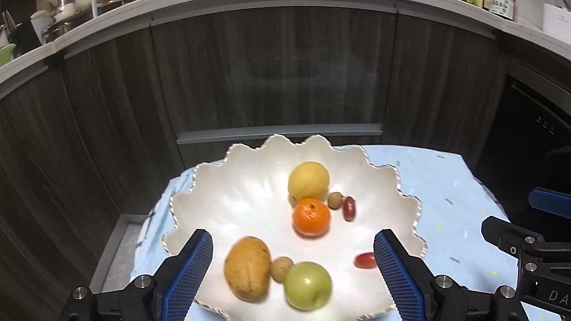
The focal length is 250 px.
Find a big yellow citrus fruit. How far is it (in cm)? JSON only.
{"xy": [310, 177], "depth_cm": 31.7}
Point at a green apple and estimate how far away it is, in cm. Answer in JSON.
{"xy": [308, 282], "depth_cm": 20.4}
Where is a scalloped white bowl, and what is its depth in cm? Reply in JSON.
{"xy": [239, 197], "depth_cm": 33.6}
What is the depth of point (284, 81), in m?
0.566
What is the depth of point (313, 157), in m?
0.364
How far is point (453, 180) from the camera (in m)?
0.370
